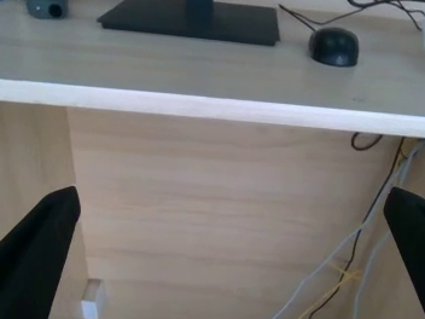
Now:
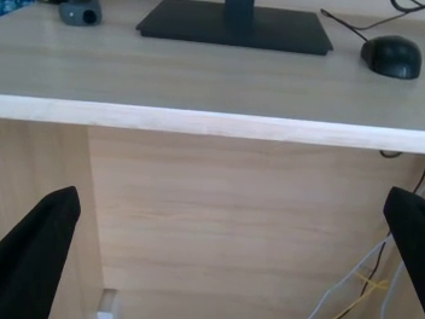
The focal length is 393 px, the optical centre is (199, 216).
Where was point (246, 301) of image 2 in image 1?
[227, 292]
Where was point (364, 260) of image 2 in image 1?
[339, 251]
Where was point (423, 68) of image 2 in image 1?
[360, 57]
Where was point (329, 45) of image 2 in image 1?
[277, 36]
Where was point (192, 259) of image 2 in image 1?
[173, 249]
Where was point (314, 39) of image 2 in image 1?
[266, 31]
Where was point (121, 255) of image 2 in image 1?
[104, 245]
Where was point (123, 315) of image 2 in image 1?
[108, 306]
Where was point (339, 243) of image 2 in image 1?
[315, 234]
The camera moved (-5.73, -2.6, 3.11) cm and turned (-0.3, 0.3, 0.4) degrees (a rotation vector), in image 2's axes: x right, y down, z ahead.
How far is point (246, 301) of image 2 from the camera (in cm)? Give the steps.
Match in image 1: (227, 292)
Lens distortion: small
Without the rotation = (227, 292) rotated by (0.3, -0.3, -0.4) degrees = (225, 290)
Shift in x = 225 - 246 = -21 px
Pixels from centre = 225 - 199 = 26 px
Depth = (focal length * move right - pixels from centre * move ahead) / shift = (393 * (-5.73) - 26 * 3.11) / (-21) = (-2251.89 - 80.86) / (-21) = -2332.75 / (-21) = 111.1 cm
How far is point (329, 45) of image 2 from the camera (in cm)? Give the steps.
Match in image 1: (277, 36)
Lens distortion: small
Without the rotation = (277, 36) rotated by (0.3, -0.3, -0.4) degrees = (274, 33)
Shift in x = 274 - 329 = -55 px
Pixels from centre = 274 - 199 = 75 px
Depth = (focal length * move right - pixels from centre * move ahead) / shift = (393 * (-5.73) - 75 * 3.11) / (-55) = (-2251.89 - 233.25) / (-55) = -2485.14 / (-55) = 45.2 cm
